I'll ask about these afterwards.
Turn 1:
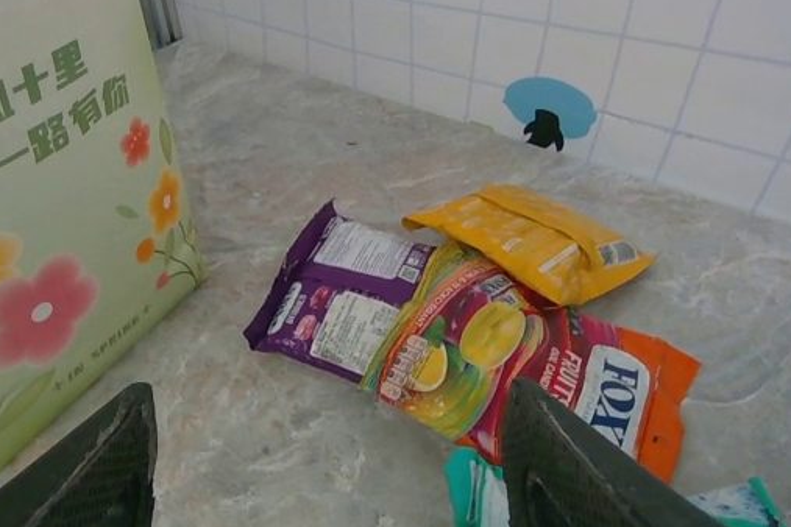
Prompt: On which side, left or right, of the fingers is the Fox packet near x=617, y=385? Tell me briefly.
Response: Going by the photo, right.

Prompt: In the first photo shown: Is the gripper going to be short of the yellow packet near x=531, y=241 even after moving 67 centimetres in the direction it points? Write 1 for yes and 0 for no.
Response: 0

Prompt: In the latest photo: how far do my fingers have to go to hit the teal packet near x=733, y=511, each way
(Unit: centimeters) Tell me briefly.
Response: Head 18.7 centimetres right, 18.0 centimetres down and 11.7 centimetres forward.

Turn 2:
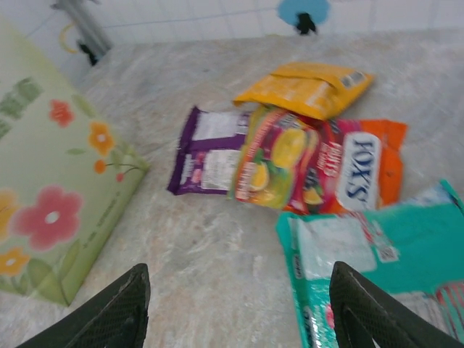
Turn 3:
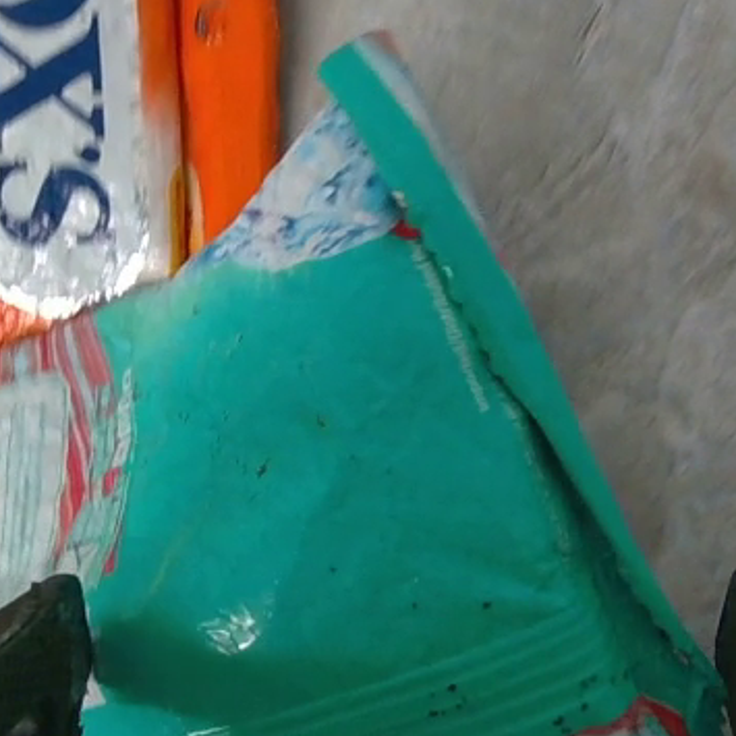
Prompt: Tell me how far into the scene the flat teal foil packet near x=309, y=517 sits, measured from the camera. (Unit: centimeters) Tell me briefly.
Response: Its depth is about 8.8 centimetres.

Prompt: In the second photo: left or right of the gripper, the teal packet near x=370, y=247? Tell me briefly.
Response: Right, as far as I can tell.

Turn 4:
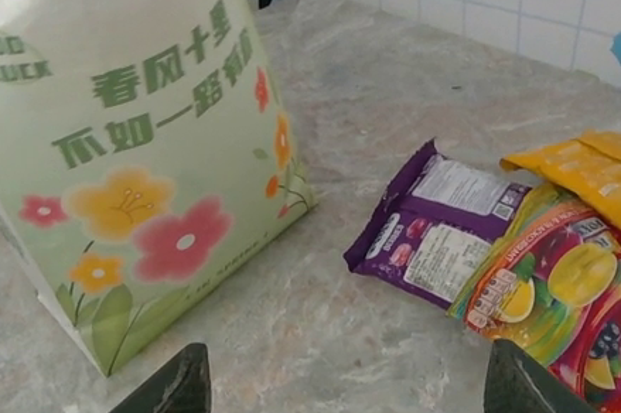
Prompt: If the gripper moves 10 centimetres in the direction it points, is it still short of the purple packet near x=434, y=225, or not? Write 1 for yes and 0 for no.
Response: 1

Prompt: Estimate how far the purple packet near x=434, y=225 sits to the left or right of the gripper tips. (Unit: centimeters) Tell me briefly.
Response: Around 6.3 centimetres right.

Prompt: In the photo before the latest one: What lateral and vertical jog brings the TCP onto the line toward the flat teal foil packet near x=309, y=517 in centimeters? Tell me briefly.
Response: It needs 1.0 centimetres left and 1.5 centimetres up.

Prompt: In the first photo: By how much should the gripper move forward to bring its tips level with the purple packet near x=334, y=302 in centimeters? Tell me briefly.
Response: About 26.2 centimetres.

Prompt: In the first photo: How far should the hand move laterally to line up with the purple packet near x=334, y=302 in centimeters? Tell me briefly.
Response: 0.6 centimetres right.

